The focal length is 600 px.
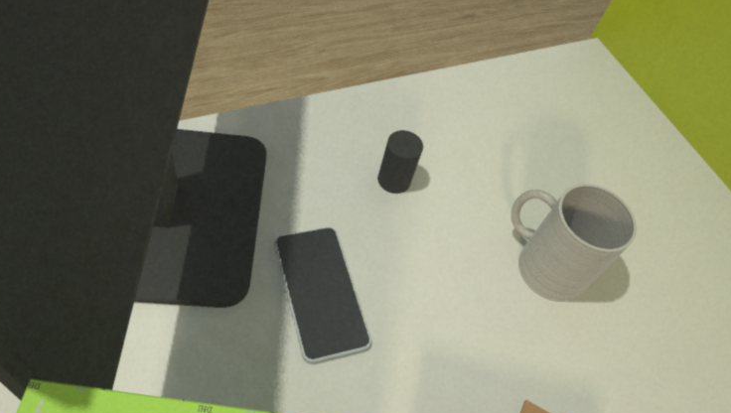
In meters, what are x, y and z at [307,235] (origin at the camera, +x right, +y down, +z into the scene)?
(-0.063, 0.032, 0.648)

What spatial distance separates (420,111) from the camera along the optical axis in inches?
31.13

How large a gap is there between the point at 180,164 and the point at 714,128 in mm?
690

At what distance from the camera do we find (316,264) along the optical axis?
24.81 inches

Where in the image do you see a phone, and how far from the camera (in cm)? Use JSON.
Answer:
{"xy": [321, 295], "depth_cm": 61.1}

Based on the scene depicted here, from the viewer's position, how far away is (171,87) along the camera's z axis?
1.750 ft

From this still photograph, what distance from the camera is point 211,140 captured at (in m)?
0.699

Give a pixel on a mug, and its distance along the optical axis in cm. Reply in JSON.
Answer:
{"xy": [560, 251], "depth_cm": 59.5}

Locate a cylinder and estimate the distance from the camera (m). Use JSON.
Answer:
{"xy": [399, 161], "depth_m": 0.658}

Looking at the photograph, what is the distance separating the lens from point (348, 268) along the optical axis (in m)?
0.634

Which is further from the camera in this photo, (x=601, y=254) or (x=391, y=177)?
(x=391, y=177)

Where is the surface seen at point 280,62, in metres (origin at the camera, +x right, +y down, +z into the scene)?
(-0.280, -0.477, 1.969)

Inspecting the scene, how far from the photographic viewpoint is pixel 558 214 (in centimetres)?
58.6

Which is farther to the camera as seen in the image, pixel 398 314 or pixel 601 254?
pixel 398 314

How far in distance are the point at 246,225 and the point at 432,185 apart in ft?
0.752

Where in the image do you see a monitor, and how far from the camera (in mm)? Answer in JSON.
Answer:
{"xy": [86, 167], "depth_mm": 339}

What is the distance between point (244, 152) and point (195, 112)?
3.867ft

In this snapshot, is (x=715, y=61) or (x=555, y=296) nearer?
(x=555, y=296)

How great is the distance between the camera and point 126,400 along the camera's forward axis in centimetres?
25.7

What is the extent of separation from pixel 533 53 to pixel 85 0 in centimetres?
71.7

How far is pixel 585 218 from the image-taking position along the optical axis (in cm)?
65.2
